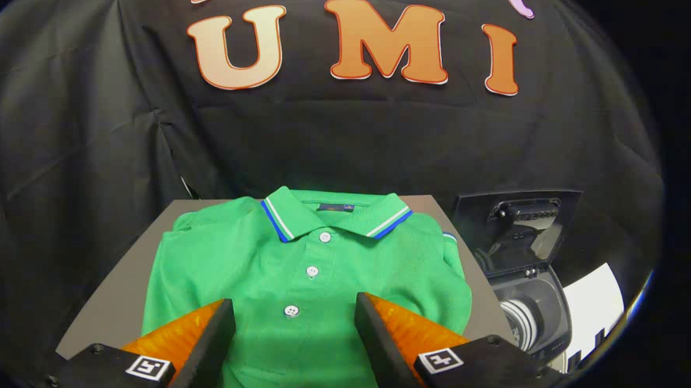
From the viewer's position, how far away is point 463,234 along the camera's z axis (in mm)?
404

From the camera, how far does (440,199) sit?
97.4cm

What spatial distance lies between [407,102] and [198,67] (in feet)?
2.28

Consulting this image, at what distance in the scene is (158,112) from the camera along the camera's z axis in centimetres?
67.7

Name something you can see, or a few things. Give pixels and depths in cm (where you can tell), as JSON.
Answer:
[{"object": "grey table", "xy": [113, 300], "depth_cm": 14.6}, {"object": "washing machine", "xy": [529, 300]}]

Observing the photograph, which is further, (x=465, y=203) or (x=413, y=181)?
(x=413, y=181)

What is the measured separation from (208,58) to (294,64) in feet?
0.94

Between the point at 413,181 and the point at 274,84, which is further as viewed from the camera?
the point at 413,181

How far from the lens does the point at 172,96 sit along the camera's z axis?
2.262 ft

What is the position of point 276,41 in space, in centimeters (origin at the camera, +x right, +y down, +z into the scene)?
(-17.8, -53.2, 62.5)

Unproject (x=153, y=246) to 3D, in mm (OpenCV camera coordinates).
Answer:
(-220, 70, 231)

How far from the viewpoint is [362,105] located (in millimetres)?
769

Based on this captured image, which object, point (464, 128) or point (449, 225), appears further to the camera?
point (464, 128)

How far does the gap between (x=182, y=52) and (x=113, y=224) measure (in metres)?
0.70

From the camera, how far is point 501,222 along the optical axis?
1.312ft

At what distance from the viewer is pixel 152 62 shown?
574 millimetres

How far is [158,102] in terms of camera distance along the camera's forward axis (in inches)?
26.14

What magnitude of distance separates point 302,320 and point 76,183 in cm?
74.8
